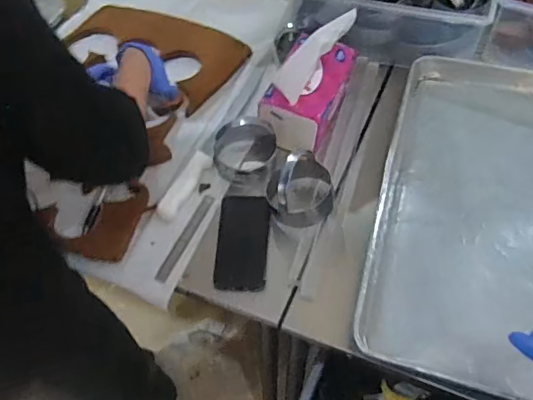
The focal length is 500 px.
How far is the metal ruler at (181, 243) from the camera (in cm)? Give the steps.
Edge pixels: (212, 195), (157, 282)
Actual size across the view ≈ 15.9 cm
Apparent size = √((212 − 157)² + (282 − 195)²) = 103 px
Distance = focal length × actual size / apparent size = 500 × 15.9 / 103 = 77.2 cm
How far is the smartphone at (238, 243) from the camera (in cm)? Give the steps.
Edge pixels: (246, 195), (238, 292)
Actual size across the view ≈ 14.6 cm
Apparent size = √((246 − 238)² + (292 − 195)²) = 97 px
Distance = focal length × actual size / apparent size = 500 × 14.6 / 97 = 75.3 cm
